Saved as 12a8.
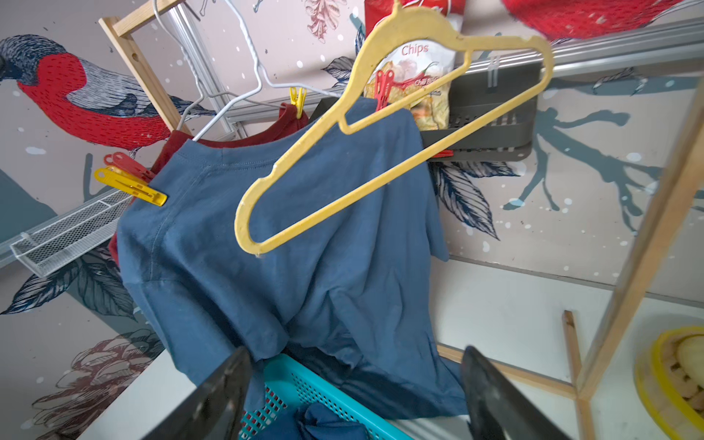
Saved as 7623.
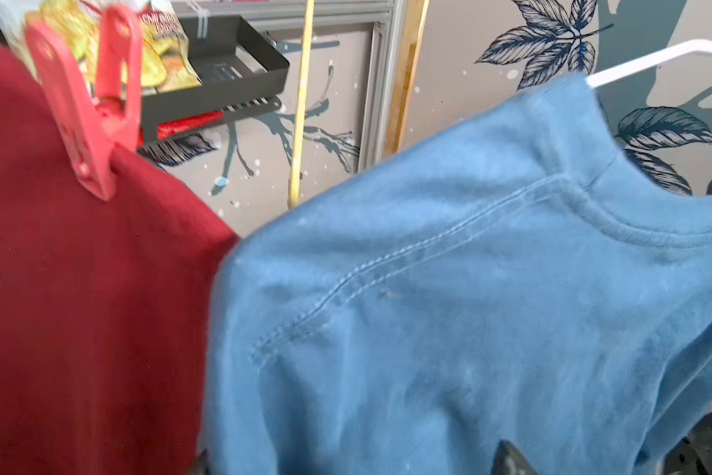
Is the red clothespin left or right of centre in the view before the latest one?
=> Left.
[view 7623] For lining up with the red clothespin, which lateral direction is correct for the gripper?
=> Left.
